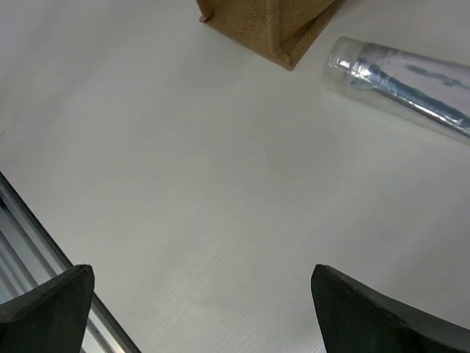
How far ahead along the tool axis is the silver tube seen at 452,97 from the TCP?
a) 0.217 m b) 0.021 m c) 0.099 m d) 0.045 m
a)

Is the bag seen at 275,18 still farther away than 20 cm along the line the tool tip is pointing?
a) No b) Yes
b)

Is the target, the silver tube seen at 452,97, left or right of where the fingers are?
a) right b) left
a)

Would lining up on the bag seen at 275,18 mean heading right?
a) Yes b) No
a)

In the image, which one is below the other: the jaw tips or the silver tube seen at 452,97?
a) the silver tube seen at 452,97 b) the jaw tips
b)

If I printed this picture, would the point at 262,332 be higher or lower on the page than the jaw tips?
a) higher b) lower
b)

